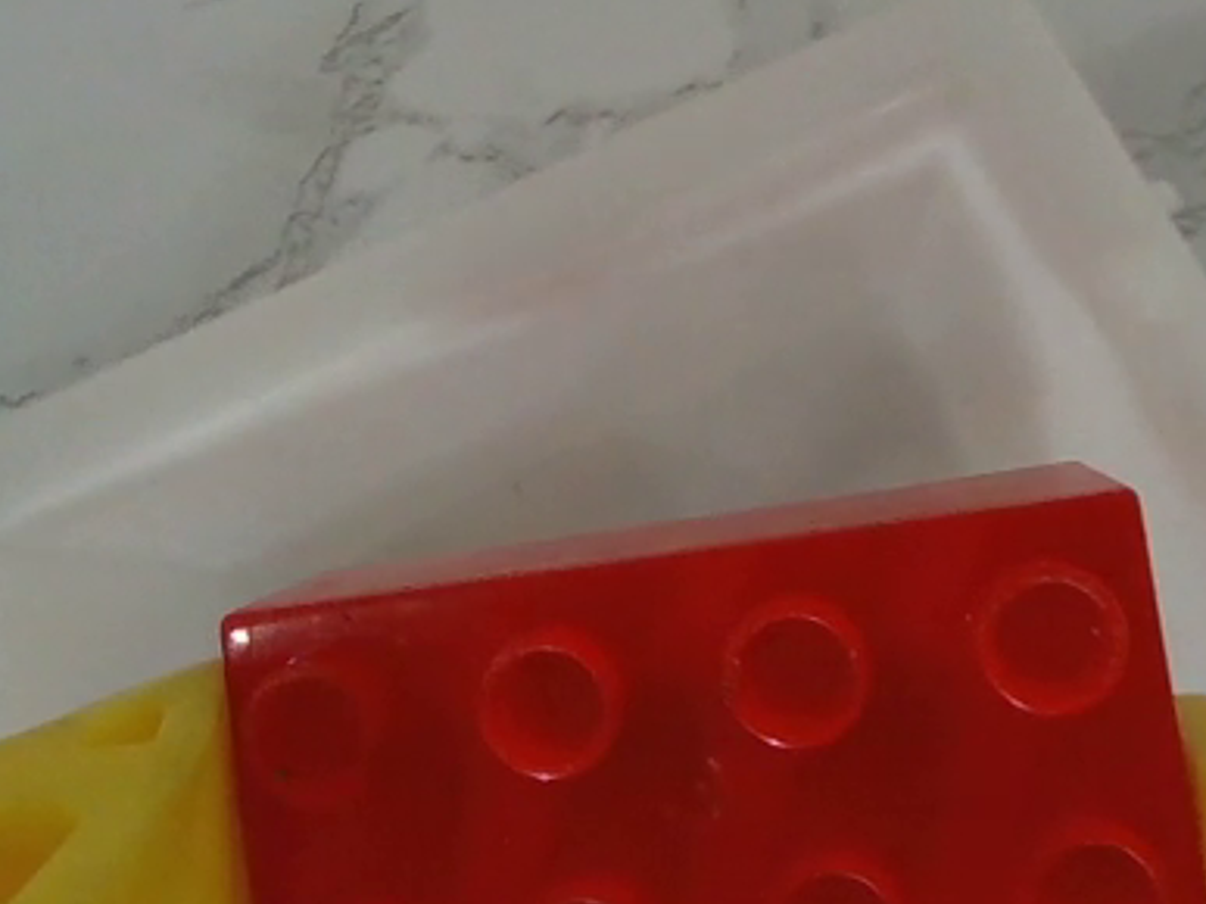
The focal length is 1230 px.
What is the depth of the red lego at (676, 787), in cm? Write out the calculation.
Actual size ≈ 6.1 cm
Edge pixels: (248, 851), (1173, 714)
Apparent size = √((1173 - 248)² + (851 - 714)²) = 935 px
Depth = focal length × actual size / apparent size = 1230 × 6.1 / 935 = 8.0 cm
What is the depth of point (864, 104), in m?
0.117
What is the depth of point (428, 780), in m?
0.080
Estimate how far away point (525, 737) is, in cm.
8.0
